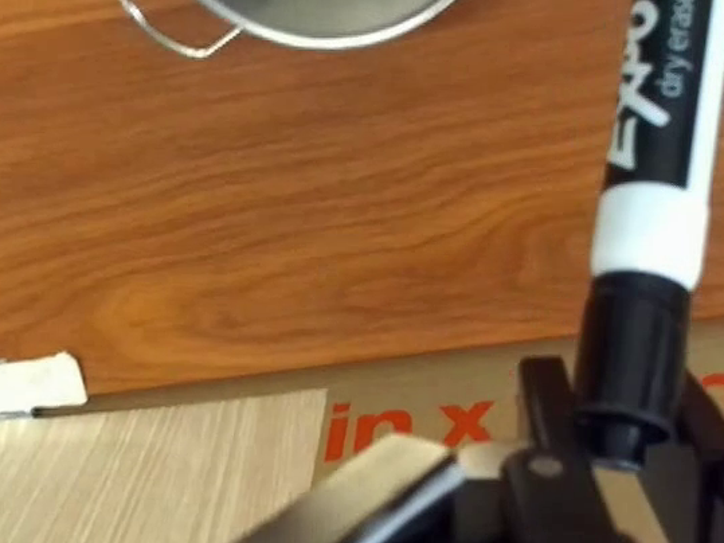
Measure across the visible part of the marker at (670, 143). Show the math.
Physical size ≈ 1.7 cm
Edges: (611, 135), (716, 150)
Size in pixels = √((716 - 611)² + (150 - 135)²) = 106 px
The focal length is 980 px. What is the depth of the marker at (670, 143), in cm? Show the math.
Depth = focal length × physical size / size in pixels = 980 × 1.7 / 106 = 15.7 cm
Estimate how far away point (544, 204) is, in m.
0.36
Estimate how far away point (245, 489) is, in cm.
36.3
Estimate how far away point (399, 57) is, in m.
0.33
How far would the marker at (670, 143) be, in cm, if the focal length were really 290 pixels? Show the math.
Depth = focal length × physical size / size in pixels = 290 × 1.7 / 106 = 4.7 cm
